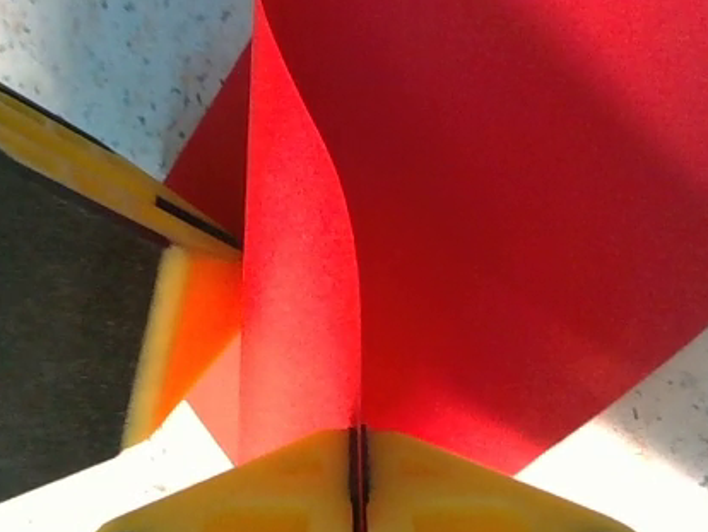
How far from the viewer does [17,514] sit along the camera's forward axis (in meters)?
0.21

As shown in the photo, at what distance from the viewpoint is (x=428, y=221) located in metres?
0.12

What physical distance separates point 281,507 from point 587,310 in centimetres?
6.0

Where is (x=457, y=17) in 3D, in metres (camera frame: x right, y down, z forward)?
(0.017, -0.042, 0.110)

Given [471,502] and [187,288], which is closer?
[471,502]

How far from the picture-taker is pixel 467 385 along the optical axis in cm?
12.1

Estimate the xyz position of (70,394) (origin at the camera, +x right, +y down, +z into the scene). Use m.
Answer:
(-0.042, 0.019, 0.099)

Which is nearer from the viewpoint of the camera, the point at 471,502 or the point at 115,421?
the point at 471,502

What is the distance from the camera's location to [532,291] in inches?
4.37

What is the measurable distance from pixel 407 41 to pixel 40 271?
70 mm

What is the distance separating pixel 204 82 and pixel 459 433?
3.55 inches

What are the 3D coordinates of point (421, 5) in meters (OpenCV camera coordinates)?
(0.012, -0.045, 0.112)

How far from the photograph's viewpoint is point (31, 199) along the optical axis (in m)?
0.09

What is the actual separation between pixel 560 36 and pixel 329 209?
0.05 meters

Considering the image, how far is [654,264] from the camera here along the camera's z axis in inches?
3.98

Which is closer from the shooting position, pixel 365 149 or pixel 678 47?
pixel 678 47

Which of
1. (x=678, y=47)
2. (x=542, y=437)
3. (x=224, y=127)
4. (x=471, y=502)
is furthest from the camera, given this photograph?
(x=224, y=127)

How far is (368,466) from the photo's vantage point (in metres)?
0.08

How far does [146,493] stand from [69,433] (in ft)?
0.27

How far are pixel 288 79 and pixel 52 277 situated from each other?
5.9cm

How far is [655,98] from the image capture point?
0.318 ft

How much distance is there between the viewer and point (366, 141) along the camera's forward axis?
121 mm

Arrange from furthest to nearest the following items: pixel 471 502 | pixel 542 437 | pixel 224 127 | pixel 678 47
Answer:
pixel 224 127, pixel 542 437, pixel 678 47, pixel 471 502
